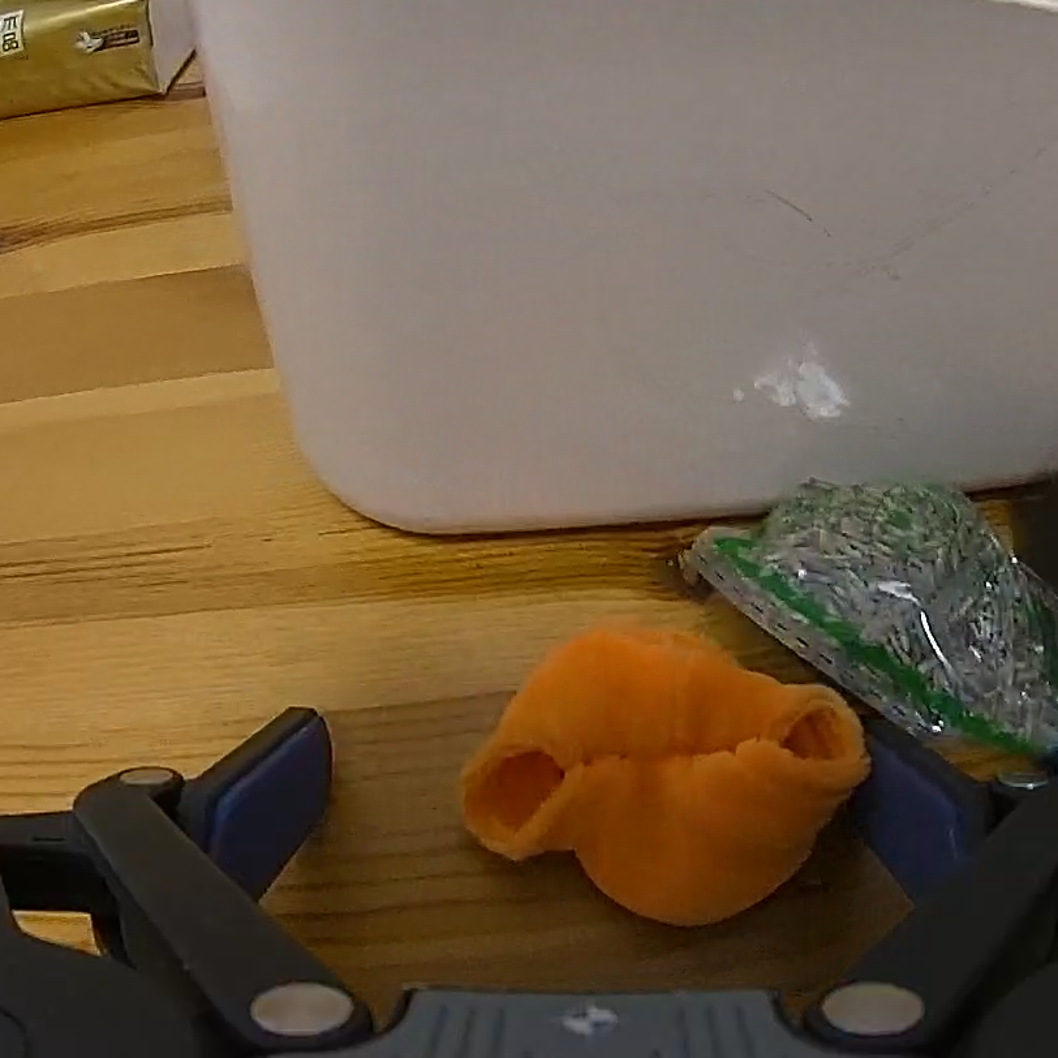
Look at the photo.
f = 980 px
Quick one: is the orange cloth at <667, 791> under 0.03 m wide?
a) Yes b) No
b
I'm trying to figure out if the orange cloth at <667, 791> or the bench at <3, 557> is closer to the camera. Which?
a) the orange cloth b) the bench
a
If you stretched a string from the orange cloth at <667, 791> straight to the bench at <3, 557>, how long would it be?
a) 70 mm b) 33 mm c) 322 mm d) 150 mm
d
